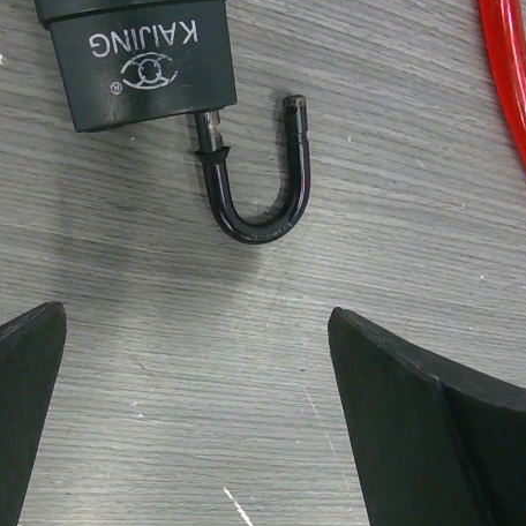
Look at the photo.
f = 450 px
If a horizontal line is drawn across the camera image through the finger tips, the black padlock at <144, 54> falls above it.
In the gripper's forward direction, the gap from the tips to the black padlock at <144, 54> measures 4.7 cm.
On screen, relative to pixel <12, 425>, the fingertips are higher.
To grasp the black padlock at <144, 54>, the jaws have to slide left.
